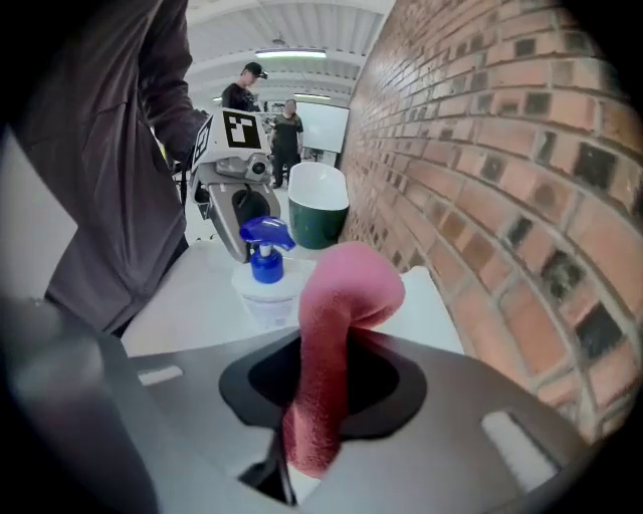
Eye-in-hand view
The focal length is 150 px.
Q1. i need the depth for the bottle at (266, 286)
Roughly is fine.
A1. 135 millimetres

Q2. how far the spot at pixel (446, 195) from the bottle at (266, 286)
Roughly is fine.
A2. 362 millimetres

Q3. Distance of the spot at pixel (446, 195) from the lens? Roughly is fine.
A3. 252 millimetres

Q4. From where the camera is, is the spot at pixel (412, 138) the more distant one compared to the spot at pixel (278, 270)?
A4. Yes

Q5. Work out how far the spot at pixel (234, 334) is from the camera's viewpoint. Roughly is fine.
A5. 193 millimetres

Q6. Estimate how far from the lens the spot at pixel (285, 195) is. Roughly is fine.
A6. 2548 millimetres

